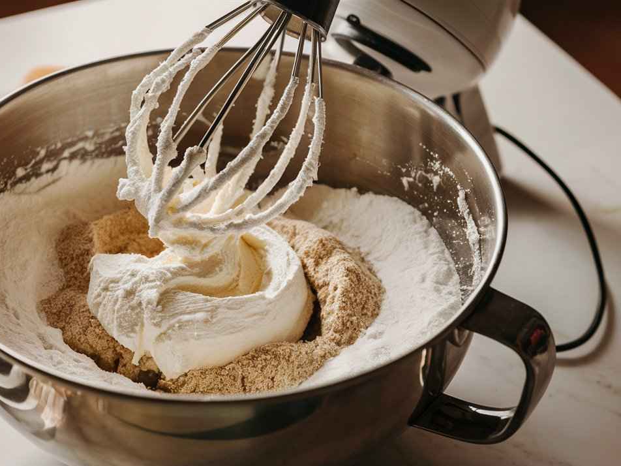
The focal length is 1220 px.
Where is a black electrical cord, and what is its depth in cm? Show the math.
Location: (588, 238)
Edge pixels: (501, 128), (597, 330)
Size in pixels = sqrt((597 - 501)^2 + (330 - 128)^2) = 224 px
Physical size: about 11.2 cm
Depth = focal length * physical size / size in pixels = 1220 * 11.2 / 224 = 61.0 cm
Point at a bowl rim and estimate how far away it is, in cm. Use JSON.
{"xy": [212, 398], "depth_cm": 42.0}
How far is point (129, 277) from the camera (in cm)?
53.4
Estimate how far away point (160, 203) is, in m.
0.499
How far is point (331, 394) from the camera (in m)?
0.429
